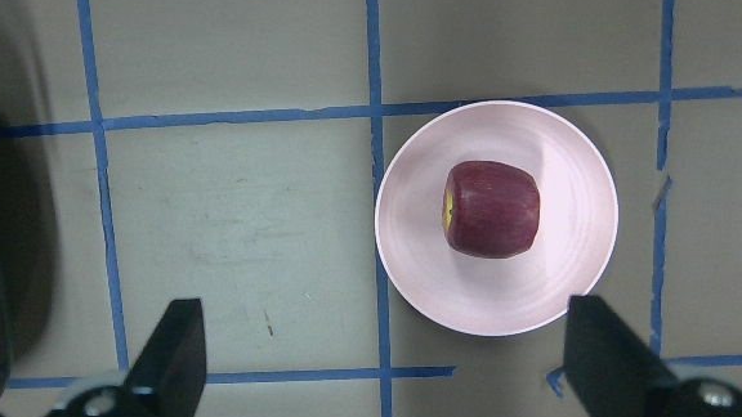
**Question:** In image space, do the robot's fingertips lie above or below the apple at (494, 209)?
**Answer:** The robot's fingertips appear below the apple at (494, 209) in the shot.

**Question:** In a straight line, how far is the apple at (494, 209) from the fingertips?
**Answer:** The apple at (494, 209) is 29.4 centimeters away.

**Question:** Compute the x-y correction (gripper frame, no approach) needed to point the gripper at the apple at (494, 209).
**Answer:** Move 9.3 centimeters to the right and 4.9 centimeters down.

